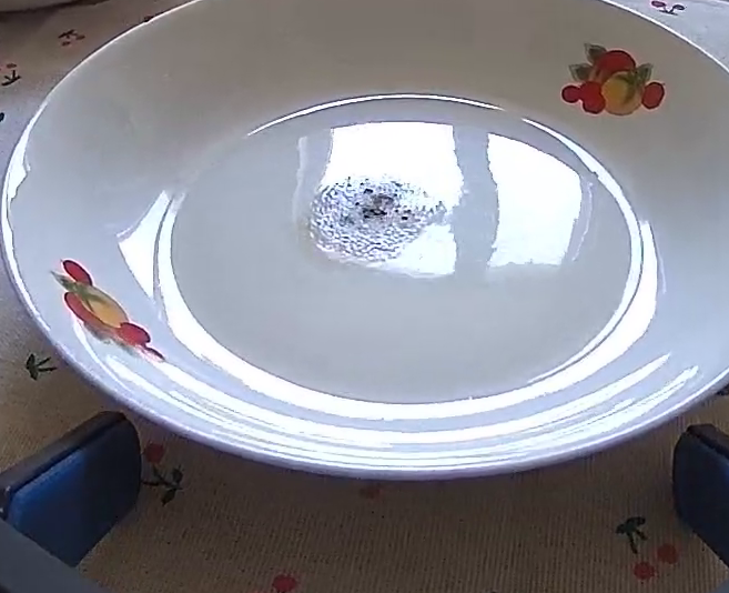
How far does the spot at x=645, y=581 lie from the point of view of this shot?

approx. 0.135 m

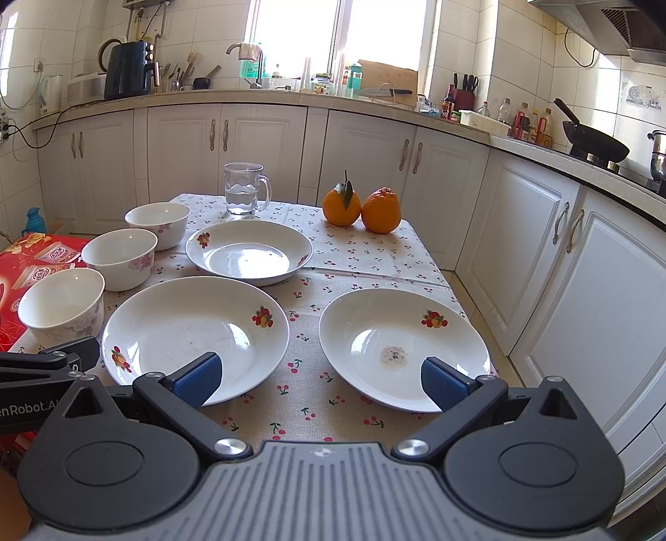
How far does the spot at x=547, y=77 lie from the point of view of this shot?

approx. 1.113 m

